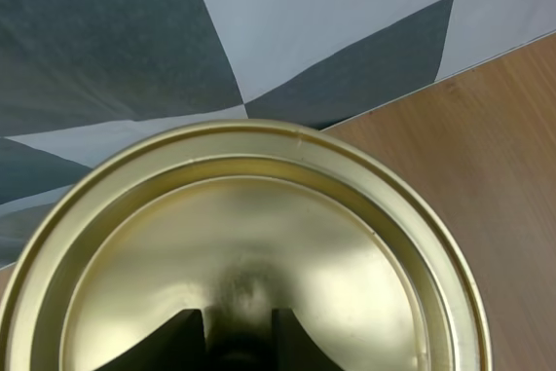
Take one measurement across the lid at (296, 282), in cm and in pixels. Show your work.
True size ≈ 16.8 cm
Opposite edges: (22, 253), (480, 302)
Size in the image = √((480 − 22)² + (302 − 253)²) = 461 px
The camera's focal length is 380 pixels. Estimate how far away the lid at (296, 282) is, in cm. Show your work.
Depth = focal length × true size ÷ size in the image = 380 × 16.8 ÷ 461 = 13.8 cm
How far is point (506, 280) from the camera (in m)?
0.312
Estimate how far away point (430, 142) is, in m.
0.329
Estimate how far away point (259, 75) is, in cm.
25.7
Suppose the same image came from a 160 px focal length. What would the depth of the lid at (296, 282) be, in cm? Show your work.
Depth = focal length × true size ÷ size in the image = 160 × 16.8 ÷ 461 = 5.8 cm
